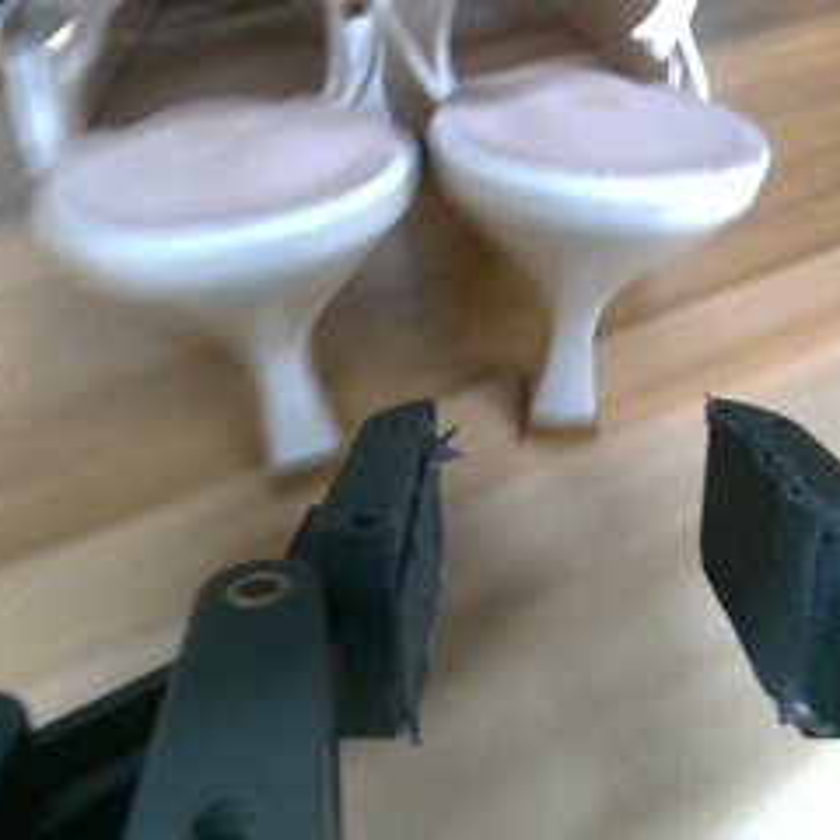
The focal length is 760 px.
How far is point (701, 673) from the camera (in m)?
0.14
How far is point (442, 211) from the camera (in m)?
0.21
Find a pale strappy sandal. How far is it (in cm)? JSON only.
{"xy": [600, 166], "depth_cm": 13.5}
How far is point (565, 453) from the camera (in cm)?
16.6
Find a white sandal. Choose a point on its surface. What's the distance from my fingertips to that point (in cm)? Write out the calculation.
Where the fingertips would meet: at (562, 463), depth: about 11.2 cm
White sandal: at (211, 211), depth: about 9.3 cm
Ahead = object depth - fingertip depth = 9.3 - 11.2 = -1.9 cm
Right of the fingertips: about -4.5 cm
Down from the fingertips: about -3.2 cm
Total distance = sqrt(ahead^2 + right^2 + down^2) = sqrt((-1.9)^2 + (-4.5)^2 + (-3.2)^2) = 5.8 cm
